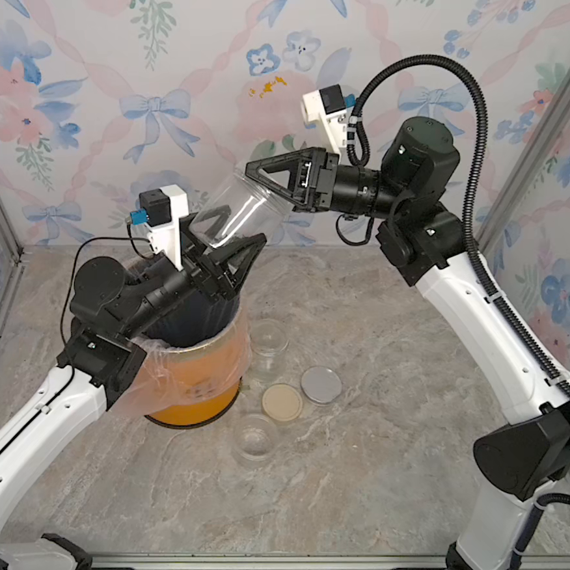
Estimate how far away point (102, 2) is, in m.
0.834
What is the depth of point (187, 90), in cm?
95.9
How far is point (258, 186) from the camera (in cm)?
56.1
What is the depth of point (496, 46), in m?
0.887
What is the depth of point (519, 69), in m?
0.920
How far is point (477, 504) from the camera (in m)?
0.609
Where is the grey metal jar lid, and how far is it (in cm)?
(318, 384), 99.2 cm
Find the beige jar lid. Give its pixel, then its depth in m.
(280, 402), 0.958 m
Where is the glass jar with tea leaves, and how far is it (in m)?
(268, 338), 0.937 m
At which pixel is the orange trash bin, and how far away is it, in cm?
(202, 386), 82.2 cm
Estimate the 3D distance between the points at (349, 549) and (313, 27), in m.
0.909
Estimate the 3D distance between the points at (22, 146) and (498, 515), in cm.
106.5
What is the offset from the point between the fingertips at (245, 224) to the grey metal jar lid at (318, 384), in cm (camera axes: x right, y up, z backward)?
16.9, -26.8, -38.2
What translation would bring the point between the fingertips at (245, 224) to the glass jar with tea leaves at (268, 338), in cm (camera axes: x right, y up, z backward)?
6.2, -16.8, -32.7
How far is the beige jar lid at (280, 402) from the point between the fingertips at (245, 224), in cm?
46.5
